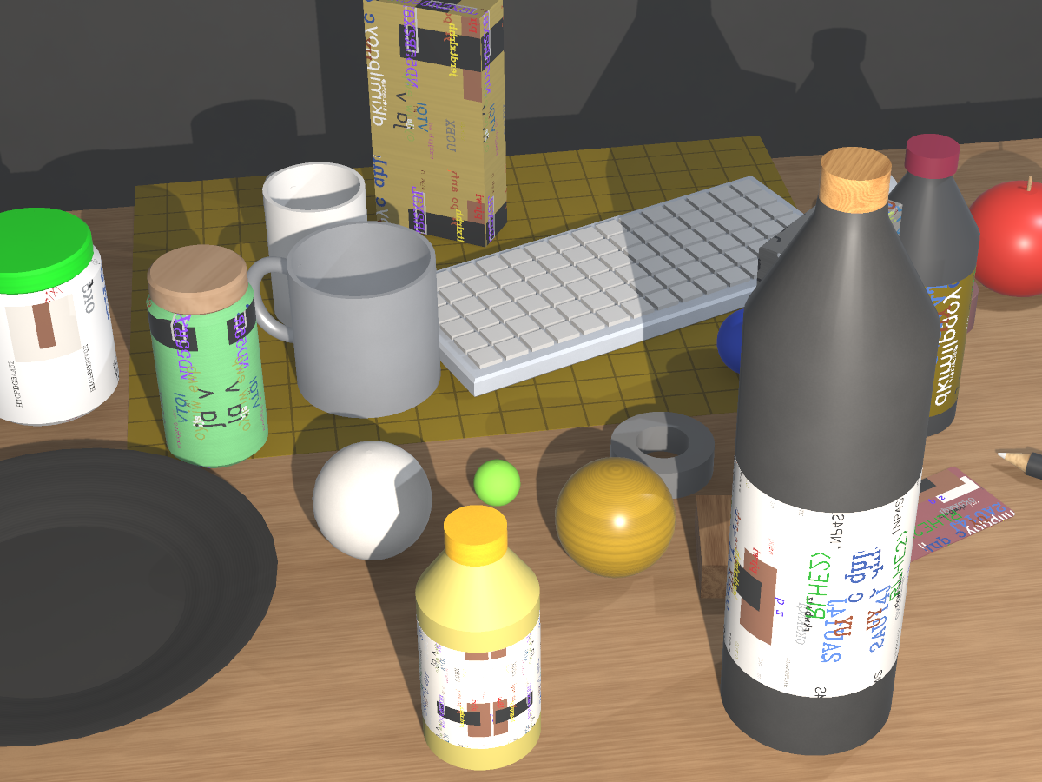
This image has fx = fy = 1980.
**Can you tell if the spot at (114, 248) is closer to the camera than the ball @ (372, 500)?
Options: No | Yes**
No

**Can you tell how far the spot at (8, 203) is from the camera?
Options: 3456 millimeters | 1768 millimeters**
1768 millimeters

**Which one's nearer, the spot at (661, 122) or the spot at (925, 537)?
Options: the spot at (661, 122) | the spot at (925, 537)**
the spot at (925, 537)

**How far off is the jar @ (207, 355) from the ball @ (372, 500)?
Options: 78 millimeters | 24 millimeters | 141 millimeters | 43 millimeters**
141 millimeters

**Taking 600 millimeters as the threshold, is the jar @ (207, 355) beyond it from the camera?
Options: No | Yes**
Yes

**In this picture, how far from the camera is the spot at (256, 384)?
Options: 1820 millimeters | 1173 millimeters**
1173 millimeters

